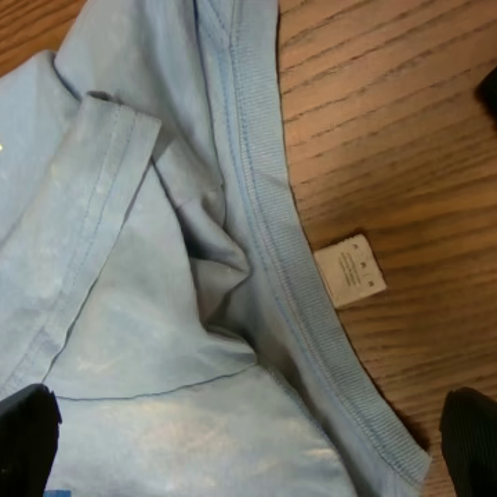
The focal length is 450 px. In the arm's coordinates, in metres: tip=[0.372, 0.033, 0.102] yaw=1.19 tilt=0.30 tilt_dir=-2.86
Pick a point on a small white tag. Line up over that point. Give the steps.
Small white tag: at (345, 260)
Where the gripper would land: (295, 278)
Offset right in the picture: about 0.022 m
Offset up in the picture: about 0.009 m
Picture right, in the arm's axes = (cos(yaw), sin(yaw)) = (cos(1.19), sin(1.19)) = (0.372, 0.928)
Picture up, in the arm's axes = (-sin(yaw), cos(yaw)) = (-0.928, 0.372)
Move = offset right * picture right + offset up * picture up = 0.022 * (0.372, 0.928) + 0.009 * (-0.928, 0.372) = (0.000, 0.024) m
Target = tip + move = (0.372, 0.033) + (0.000, 0.024) = (0.372, 0.057) m
Length of the move = sqrt(0.000^2 + 0.024^2) = 0.024 m
Lined up to begin with (within 0.02 m)? 0.024 >= 0.02, so no
